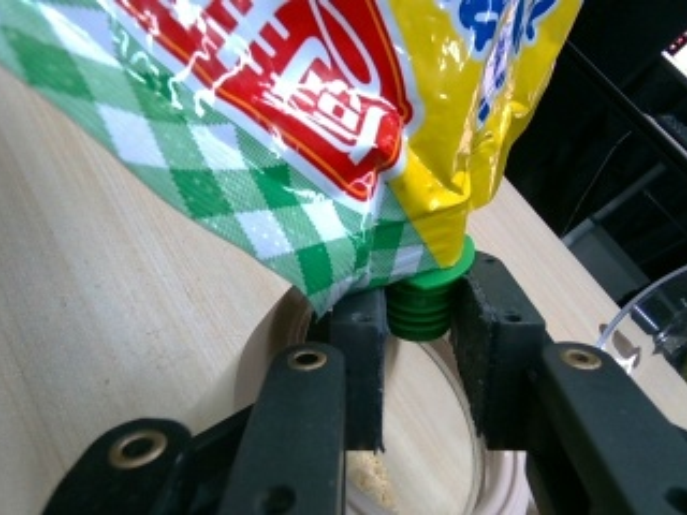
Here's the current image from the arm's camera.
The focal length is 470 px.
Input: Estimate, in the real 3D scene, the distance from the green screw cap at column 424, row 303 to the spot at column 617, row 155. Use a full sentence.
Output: The direct distance between the green screw cap at column 424, row 303 and the spot at column 617, row 155 works out to 187.6 centimetres.
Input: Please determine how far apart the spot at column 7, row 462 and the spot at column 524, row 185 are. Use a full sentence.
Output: As the crow flies, the spot at column 7, row 462 to the spot at column 524, row 185 is 200.1 centimetres.
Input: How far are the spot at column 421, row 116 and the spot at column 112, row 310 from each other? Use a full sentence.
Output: The spot at column 421, row 116 and the spot at column 112, row 310 sit about 16.0 centimetres from each other.
